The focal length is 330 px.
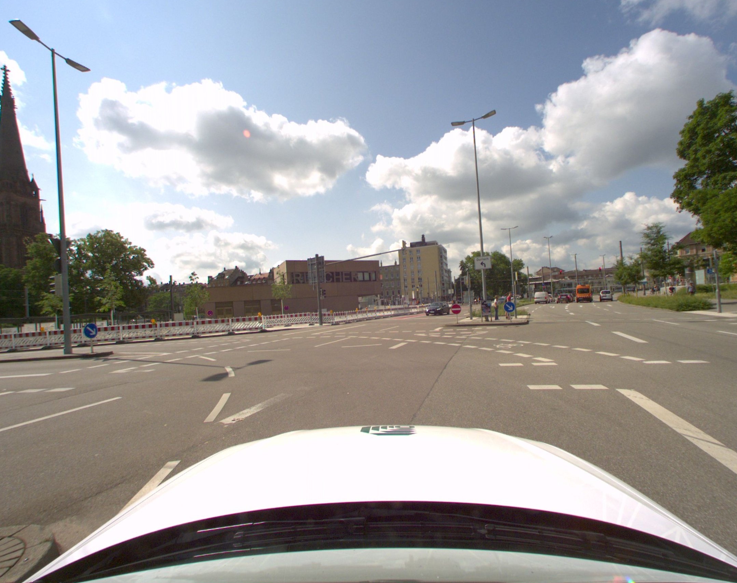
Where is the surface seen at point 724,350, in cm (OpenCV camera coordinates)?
(860, 141, 756)

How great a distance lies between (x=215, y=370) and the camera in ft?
27.6

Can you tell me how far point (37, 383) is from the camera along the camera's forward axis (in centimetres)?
816

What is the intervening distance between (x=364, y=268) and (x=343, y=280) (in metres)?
3.42

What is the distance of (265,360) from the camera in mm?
9429

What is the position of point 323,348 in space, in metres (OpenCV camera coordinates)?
(-1.56, 1.98, 11.57)

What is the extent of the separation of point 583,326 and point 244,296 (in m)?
34.3

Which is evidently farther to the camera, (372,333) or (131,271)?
(131,271)

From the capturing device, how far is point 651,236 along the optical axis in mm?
26252

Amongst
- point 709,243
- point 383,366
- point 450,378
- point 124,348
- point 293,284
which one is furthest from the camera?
point 293,284

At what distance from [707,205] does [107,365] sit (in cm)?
3532

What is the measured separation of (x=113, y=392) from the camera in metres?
6.58

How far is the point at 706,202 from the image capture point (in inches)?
964

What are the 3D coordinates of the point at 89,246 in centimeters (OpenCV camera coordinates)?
(-5434, -862, 6753)

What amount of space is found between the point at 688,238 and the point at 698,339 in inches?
1123

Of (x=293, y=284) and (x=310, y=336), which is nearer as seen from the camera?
(x=310, y=336)

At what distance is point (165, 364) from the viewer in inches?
384

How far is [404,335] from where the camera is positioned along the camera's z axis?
14.9 metres

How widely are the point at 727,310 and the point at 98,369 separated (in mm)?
29683

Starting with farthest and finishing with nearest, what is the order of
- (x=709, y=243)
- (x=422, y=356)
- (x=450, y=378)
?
(x=709, y=243)
(x=422, y=356)
(x=450, y=378)

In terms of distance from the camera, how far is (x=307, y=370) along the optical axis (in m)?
7.66

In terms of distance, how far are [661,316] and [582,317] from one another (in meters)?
3.87

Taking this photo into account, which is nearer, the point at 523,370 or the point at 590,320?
the point at 523,370
